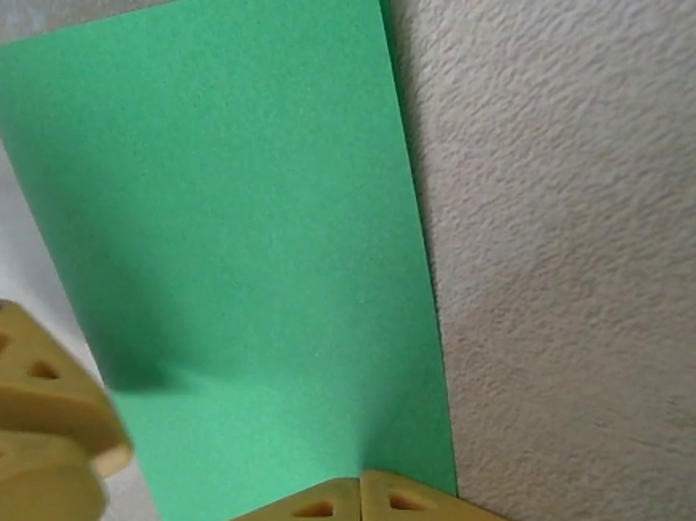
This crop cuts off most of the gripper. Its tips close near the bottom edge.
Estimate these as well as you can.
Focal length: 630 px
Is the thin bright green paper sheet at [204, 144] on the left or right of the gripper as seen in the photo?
Left, I think.

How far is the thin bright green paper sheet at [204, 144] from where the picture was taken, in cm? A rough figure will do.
Its depth is about 8 cm.

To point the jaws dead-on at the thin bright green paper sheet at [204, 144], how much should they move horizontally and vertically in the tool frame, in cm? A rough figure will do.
It's 2 cm left and 5 cm up.

